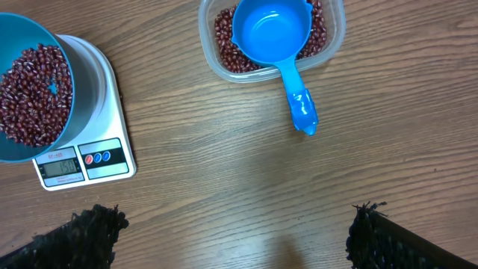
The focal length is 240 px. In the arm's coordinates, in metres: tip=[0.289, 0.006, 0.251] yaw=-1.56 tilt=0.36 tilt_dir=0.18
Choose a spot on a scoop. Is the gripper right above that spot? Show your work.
Scoop: at (272, 33)
Spot straight below the gripper: (249, 145)
Offset right in the picture ≈ 0.029 m
Offset up in the picture ≈ 0.146 m
Picture right, in the arm's axes = (cos(yaw), sin(yaw)) = (cos(-1.56), sin(-1.56)) = (0.011, -1.000)
Picture up, in the arm's axes = (-sin(yaw), cos(yaw)) = (1.000, 0.011)
Move = offset right × picture right + offset up × picture up = 0.029 × (0.011, -1.000) + 0.146 × (1.000, 0.011) = (0.146, -0.027) m
Goal = tip + move = (0.289, 0.006) + (0.146, -0.027) = (0.435, -0.021) m
Length of the move = √(0.146² + (-0.027)²) = 0.148 m
Lined up (within 0.02 m)? 0.148 ≥ 0.02, so no
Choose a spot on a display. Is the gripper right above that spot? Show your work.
Display: at (61, 168)
Spot straight below the gripper: (249, 145)
Offset right in the picture ≈ -0.283 m
Offset up in the picture ≈ -0.038 m
Picture right, in the arm's axes = (cos(yaw), sin(yaw)) = (cos(-1.56), sin(-1.56)) = (0.011, -1.000)
Picture up, in the arm's axes = (-sin(yaw), cos(yaw)) = (1.000, 0.011)
Move = offset right × picture right + offset up × picture up = -0.283 × (0.011, -1.000) + (-0.038) × (1.000, 0.011) = (-0.041, 0.283) m
Goal = tip + move = (0.289, 0.006) + (-0.041, 0.283) = (0.248, 0.289) m
Length of the move = √((-0.041)² + 0.283²) = 0.286 m
Lined up (within 0.02 m)? 0.286 ≥ 0.02, so no
